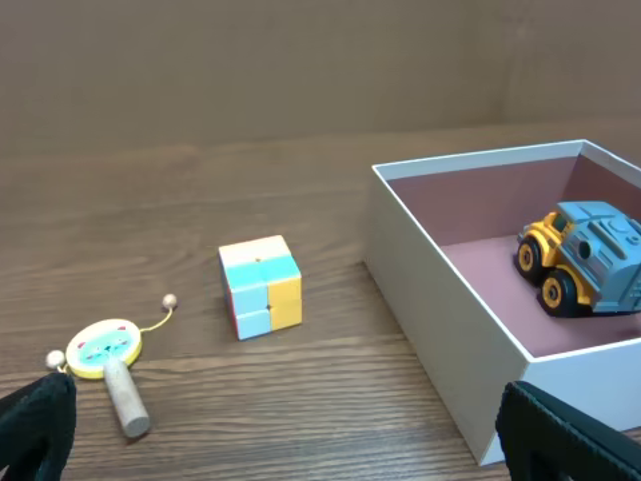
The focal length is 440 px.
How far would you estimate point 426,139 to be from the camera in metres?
0.594

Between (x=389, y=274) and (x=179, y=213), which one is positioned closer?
(x=389, y=274)

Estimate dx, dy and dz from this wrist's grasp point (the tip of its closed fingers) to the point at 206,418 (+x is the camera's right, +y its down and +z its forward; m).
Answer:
(-0.062, 0.074, 0.163)

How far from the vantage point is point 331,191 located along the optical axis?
48.0 cm

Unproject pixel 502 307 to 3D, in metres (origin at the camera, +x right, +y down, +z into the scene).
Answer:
(0.139, 0.052, 0.340)

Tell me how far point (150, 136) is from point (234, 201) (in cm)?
19.7

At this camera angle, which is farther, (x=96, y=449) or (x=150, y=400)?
(x=150, y=400)

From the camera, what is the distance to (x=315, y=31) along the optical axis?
20.78 inches

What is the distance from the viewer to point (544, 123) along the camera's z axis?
0.640m

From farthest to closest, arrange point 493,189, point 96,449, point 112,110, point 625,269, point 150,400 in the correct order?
point 112,110, point 493,189, point 625,269, point 150,400, point 96,449

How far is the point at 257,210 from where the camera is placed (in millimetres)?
448

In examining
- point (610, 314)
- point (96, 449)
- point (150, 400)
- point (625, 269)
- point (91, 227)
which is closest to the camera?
point (96, 449)

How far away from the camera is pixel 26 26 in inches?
18.50

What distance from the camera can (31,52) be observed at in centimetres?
48.7

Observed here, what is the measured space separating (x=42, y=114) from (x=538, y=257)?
1.912 feet

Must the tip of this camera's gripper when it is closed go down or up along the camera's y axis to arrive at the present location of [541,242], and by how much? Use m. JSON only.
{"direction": "up", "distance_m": 0.032}

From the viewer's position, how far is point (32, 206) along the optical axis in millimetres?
452

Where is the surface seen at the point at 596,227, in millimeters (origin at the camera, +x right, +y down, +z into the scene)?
(190, -9, 310)

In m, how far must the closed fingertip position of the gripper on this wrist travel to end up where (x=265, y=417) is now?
0.182

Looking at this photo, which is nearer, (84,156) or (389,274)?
(389,274)

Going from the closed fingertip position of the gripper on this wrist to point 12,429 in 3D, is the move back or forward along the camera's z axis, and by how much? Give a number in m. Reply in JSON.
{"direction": "back", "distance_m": 0.025}

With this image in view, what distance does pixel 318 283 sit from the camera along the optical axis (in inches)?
14.13

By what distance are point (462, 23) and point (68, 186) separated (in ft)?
1.706

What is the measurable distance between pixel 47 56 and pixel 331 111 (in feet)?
1.169

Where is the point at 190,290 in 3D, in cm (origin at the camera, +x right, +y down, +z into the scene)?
(-10.7, 4.1, 35.0)

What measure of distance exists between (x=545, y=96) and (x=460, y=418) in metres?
0.537
